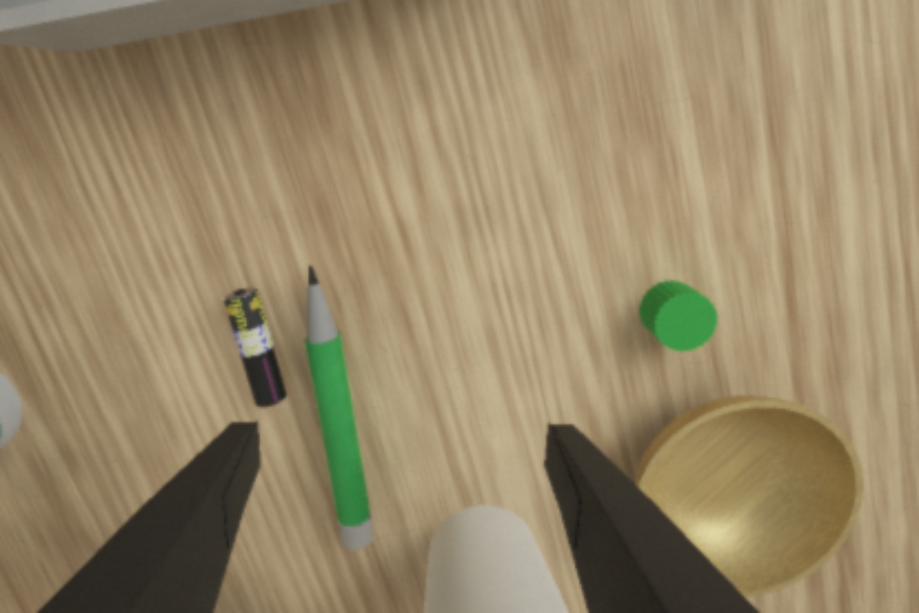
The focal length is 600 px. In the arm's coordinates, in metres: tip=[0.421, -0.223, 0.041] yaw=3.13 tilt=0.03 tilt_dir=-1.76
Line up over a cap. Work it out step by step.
Cap: pixel (678, 316)
Going straight down, the gripper lands at: (403, 344)
Error right in the picture ≈ 0.112 m
Error up in the picture ≈ 0.020 m
Picture right, in the arm's axes = (cos(yaw), sin(yaw)) = (cos(3.13), sin(3.13)) = (-1.000, 0.012)
Picture up, in the arm's axes = (-sin(yaw), cos(yaw)) = (-0.012, -1.000)
Move = error right × picture right + error up × picture up = 0.112 × (-1.000, 0.012) + 0.020 × (-0.012, -1.000) = (-0.112, -0.019) m
New position = tip + move = (0.421, -0.223) + (-0.112, -0.019) = (0.309, -0.242) m
Distance to move = √((-0.112)² + (-0.019)²) = 0.114 m
Already lined up (within 0.02 m)? 0.114 ≥ 0.02, so no
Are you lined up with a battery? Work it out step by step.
Battery: pixel (256, 347)
Going straight down, the gripper lands at: (403, 344)
Error right in the picture ≈ -0.061 m
Error up in the picture ≈ 0.004 m
Picture right, in the arm's axes = (cos(yaw), sin(yaw)) = (cos(3.13), sin(3.13)) = (-1.000, 0.012)
Picture up, in the arm's axes = (-sin(yaw), cos(yaw)) = (-0.012, -1.000)
Move = error right × picture right + error up × picture up = -0.061 × (-1.000, 0.012) + 0.004 × (-0.012, -1.000) = (0.061, -0.005) m
New position = tip + move = (0.421, -0.223) + (0.061, -0.005) = (0.482, -0.228) m
Distance to move = √(0.061² + (-0.005)²) = 0.061 m
Lined up (within 0.02 m)? 0.061 ≥ 0.02, so no
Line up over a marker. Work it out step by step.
Marker: pixel (338, 420)
Going straight down, the gripper lands at: (403, 344)
Error right in the picture ≈ -0.028 m
Error up in the picture ≈ -0.029 m
Picture right, in the arm's axes = (cos(yaw), sin(yaw)) = (cos(3.13), sin(3.13)) = (-1.000, 0.012)
Picture up, in the arm's axes = (-sin(yaw), cos(yaw)) = (-0.012, -1.000)
Move = error right × picture right + error up × picture up = -0.028 × (-1.000, 0.012) + (-0.029) × (-0.012, -1.000) = (0.028, 0.029) m
New position = tip + move = (0.421, -0.223) + (0.028, 0.029) = (0.449, -0.194) m
Distance to move = √(0.028² + 0.029²) = 0.040 m
Already lined up (within 0.02 m)? 0.040 ≥ 0.02, so no
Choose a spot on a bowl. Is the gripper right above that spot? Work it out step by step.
Bowl: pixel (755, 487)
Going straight down, the gripper lands at: (403, 344)
Error right in the picture ≈ 0.166 m
Error up in the picture ≈ -0.070 m
Picture right, in the arm's axes = (cos(yaw), sin(yaw)) = (cos(3.13), sin(3.13)) = (-1.000, 0.012)
Picture up, in the arm's axes = (-sin(yaw), cos(yaw)) = (-0.012, -1.000)
Move = error right × picture right + error up × picture up = 0.166 × (-1.000, 0.012) + (-0.070) × (-0.012, -1.000) = (-0.165, 0.072) m
New position = tip + move = (0.421, -0.223) + (-0.165, 0.072) = (0.256, -0.151) m
Distance to move = √((-0.165)² + 0.072²) = 0.180 m
Lined up (within 0.02 m)? 0.180 ≥ 0.02, so no
